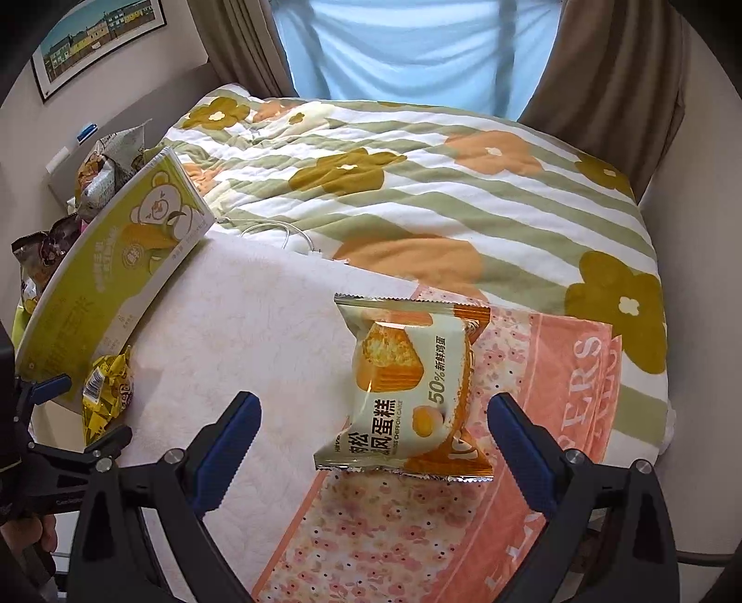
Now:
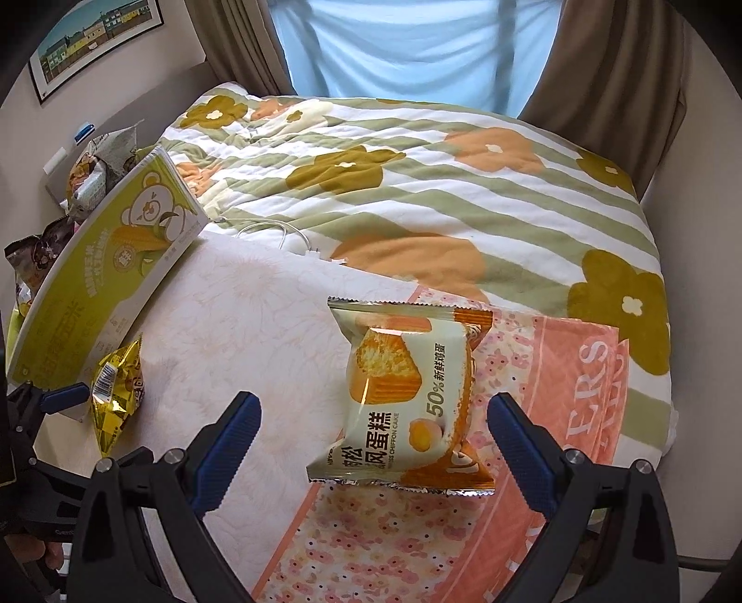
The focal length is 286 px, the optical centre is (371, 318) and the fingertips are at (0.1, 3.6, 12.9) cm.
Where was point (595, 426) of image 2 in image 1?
[589, 417]
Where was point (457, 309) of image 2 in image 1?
[456, 305]
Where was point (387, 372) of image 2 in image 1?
[391, 362]
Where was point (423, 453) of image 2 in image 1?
[425, 439]
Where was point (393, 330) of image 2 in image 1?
[397, 324]
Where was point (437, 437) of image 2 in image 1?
[438, 423]
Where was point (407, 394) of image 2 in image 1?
[410, 382]
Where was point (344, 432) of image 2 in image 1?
[351, 419]
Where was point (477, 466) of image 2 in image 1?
[477, 453]
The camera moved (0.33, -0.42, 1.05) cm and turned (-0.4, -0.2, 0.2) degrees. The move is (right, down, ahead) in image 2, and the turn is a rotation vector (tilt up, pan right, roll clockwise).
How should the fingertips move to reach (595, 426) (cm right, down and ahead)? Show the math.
In image 1: (589, 417)
Lens distortion: too large to triangulate
Depth ≈ 13.0 cm
Right of the camera ≈ 14.4 cm
Down from the camera ≈ 6.9 cm
From the fingertips = (right, down, depth) - fingertips = (14.4, 6.9, 13.0) - (0.1, 3.6, 12.9) = (14.3, 3.3, 0.1) cm
Between the fingers? no
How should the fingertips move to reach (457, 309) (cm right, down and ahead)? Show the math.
In image 1: (456, 305)
Lens distortion: small
Corrected for the turn = (456, 305) rotated by (0.4, 0.2, -0.2) degrees = (457, 303)
Shift in y = 303 - 309 = -6 px, too small to triangulate
Depth ≈ 18.2 cm
Right of the camera ≈ 5.7 cm
Down from the camera ≈ -0.6 cm
From the fingertips = (right, down, depth) - fingertips = (5.7, -0.6, 18.2) - (0.1, 3.6, 12.9) = (5.6, -4.2, 5.3) cm
Between the fingers? no
